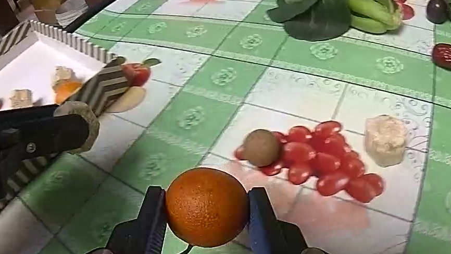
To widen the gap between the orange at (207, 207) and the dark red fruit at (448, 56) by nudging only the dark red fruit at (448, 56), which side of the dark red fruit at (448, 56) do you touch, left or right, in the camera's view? left
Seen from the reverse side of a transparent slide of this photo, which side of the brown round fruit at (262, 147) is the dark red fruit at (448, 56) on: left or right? left
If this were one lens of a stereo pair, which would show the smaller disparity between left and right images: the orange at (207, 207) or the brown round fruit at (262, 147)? the brown round fruit
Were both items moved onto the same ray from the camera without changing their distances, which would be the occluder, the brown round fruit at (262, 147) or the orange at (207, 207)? the orange
